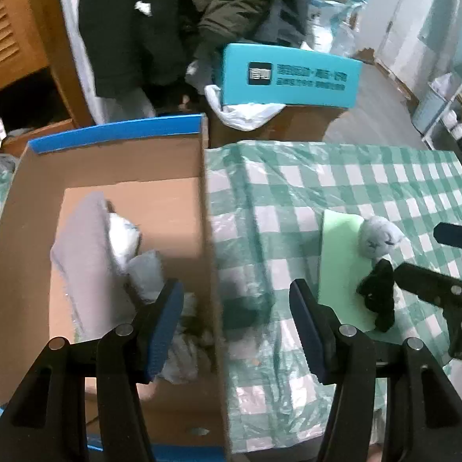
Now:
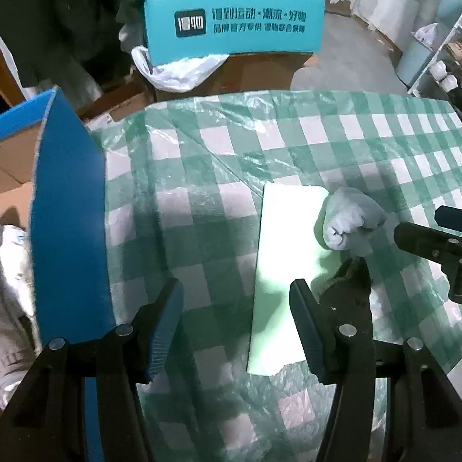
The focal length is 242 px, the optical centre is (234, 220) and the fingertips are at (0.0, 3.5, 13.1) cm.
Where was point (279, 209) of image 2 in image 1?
[333, 228]
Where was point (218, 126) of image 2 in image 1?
[292, 165]
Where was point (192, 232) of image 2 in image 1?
[279, 237]
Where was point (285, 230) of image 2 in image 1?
[337, 243]
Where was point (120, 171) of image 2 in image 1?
[221, 187]
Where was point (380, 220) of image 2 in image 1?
[399, 238]
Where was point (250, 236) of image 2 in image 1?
[315, 244]
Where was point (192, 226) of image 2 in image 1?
[279, 233]
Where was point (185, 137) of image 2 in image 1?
[270, 170]
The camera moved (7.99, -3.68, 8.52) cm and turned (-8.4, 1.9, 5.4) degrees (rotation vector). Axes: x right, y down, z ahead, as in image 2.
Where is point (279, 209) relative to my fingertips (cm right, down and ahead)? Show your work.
Same point in image 1: (333, 228)
Lens distortion: too large to triangulate
Depth ≈ 22.8 cm
Right of the camera = (x - centre x) × depth / focal length = (279 - 234) × 22.8 / 242 = 4.2 cm
Down from the camera = (y - centre y) × depth / focal length = (209 - 220) × 22.8 / 242 = -1.0 cm
Offset = (right, down, depth) - fingertips = (4.2, -1.0, 22.8) - (0.0, 3.5, 13.1) = (4.2, -4.5, 9.7) cm
Between the fingers? no
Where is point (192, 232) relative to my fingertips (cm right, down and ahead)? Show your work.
Same point in image 1: (279, 237)
Lens distortion: small
With the camera's turn undone = (279, 237) rotated by (8.4, -1.9, -5.4) degrees = (271, 198)
Parallax in x = 271 - 192 = 79 px
Pixels from centre = 271 - 234 = 37 px
Depth = (focal length × move right - pixels from centre × move ahead) / parallax = (242 × 7.99 - 37 × 8.52) / 79 = (1933.58 - 315.24) / 79 = 1618.34 / 79 = 20.5 cm
Right of the camera = (x - centre x) × depth / focal length = (192 - 234) × 20.5 / 242 = -3.6 cm
Down from the camera = (y - centre y) × depth / focal length = (232 - 220) × 20.5 / 242 = 1.0 cm
Offset = (right, down, depth) - fingertips = (-3.6, 1.0, 20.5) - (0.0, 3.5, 13.1) = (-3.6, -2.5, 7.4) cm
Between the fingers? no
